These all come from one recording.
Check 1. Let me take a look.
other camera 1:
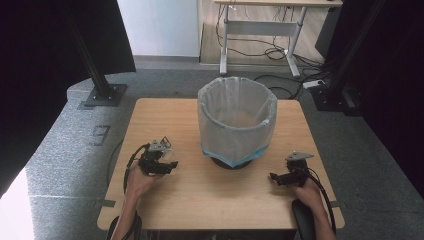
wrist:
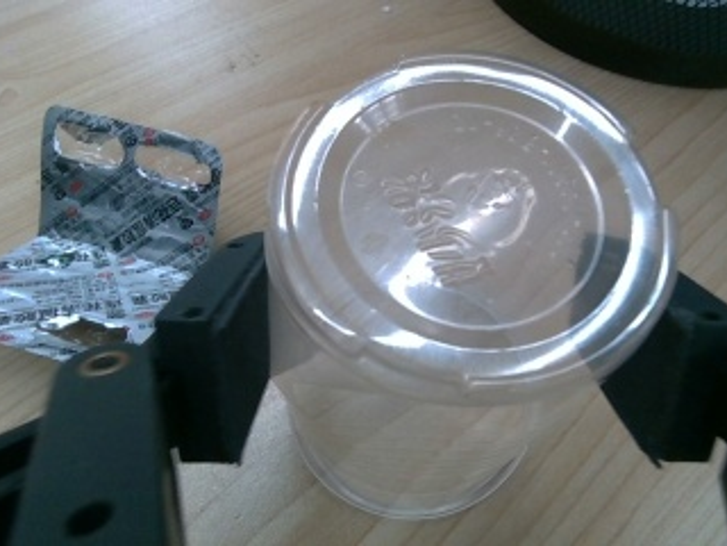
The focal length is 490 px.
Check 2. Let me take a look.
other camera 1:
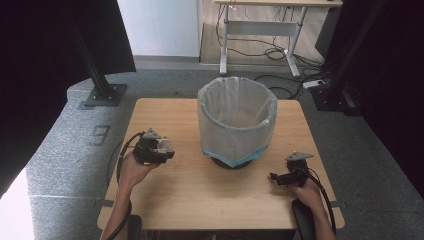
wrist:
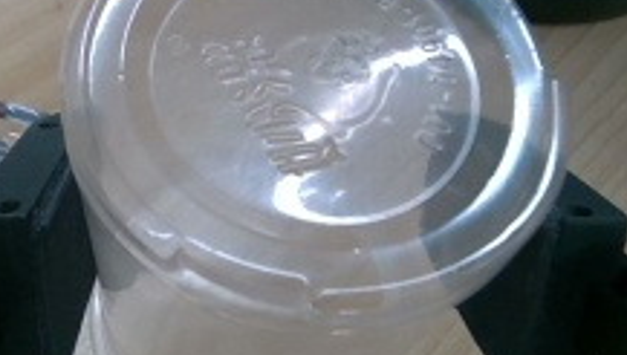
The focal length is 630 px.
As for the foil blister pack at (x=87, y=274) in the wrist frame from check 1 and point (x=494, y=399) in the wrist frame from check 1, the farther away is the foil blister pack at (x=87, y=274) in the wrist frame from check 1.
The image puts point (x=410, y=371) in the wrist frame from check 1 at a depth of 3 inches.
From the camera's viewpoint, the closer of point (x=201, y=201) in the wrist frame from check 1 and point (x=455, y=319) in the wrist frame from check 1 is point (x=455, y=319) in the wrist frame from check 1.
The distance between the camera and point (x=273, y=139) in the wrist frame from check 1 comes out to 7 inches.
